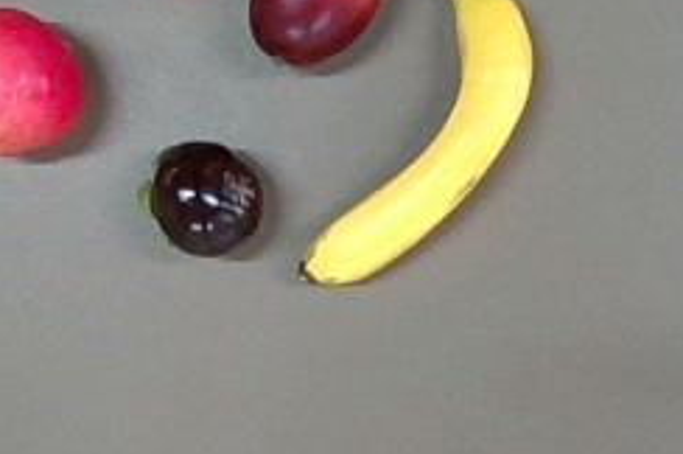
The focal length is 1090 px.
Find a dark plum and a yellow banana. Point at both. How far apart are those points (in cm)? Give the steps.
Dark plum: pixel (208, 194), depth: about 56.3 cm
Yellow banana: pixel (382, 228), depth: about 57.8 cm
Offset across the image: about 9.1 cm
Depth offset = 57.8 - 56.3 = 1.5 cm
Distance = sqrt(offset across the image^2 + depth offset^2) = sqrt(9.1^2 + 1.5^2) = 9.2 cm
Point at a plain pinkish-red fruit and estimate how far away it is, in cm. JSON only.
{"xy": [1, 74], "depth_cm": 54.2}
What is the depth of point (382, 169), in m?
0.61
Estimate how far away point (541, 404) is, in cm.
62.7
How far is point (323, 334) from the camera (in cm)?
62.4
